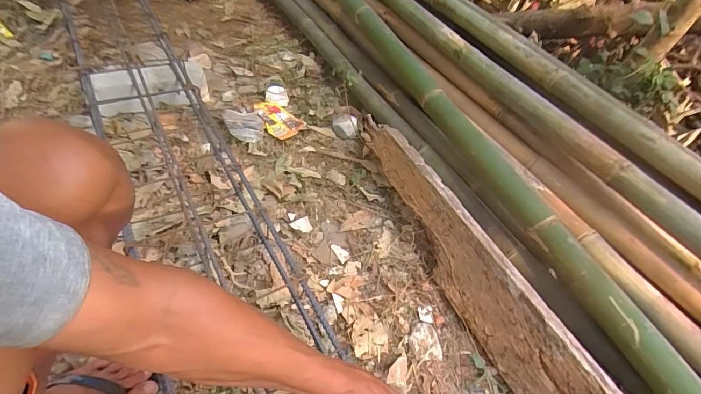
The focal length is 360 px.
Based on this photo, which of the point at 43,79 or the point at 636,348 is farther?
the point at 43,79

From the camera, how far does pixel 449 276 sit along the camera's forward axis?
0.783 metres

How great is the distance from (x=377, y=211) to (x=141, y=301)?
70.4 cm

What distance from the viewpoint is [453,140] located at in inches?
36.61

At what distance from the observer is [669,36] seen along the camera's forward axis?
83.8cm

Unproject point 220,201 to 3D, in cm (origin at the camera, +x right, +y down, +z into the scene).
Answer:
(-31.8, 1.1, 88.0)

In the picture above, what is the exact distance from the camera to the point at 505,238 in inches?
33.02

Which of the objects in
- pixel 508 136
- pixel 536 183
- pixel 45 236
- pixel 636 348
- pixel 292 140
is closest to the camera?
pixel 45 236

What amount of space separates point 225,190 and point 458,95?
689 millimetres

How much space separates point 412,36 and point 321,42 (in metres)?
0.316

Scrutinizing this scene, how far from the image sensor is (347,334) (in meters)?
0.729

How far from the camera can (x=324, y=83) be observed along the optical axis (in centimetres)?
123.0

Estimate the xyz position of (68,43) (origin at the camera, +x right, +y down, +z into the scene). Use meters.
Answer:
(-0.883, -0.482, 1.130)

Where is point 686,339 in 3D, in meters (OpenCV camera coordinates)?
(0.601, 0.255, 0.646)

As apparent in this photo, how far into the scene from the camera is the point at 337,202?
0.959m

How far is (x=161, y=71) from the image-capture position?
1.037 m

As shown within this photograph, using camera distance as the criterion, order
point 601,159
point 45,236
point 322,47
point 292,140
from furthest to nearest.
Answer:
point 322,47 > point 292,140 > point 601,159 > point 45,236

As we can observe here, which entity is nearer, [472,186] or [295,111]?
[472,186]

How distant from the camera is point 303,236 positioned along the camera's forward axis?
87.6 cm

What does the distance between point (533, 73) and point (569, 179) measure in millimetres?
283

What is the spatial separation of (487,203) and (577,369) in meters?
0.402

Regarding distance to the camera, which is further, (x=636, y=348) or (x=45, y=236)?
(x=636, y=348)

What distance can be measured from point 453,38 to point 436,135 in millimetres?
278
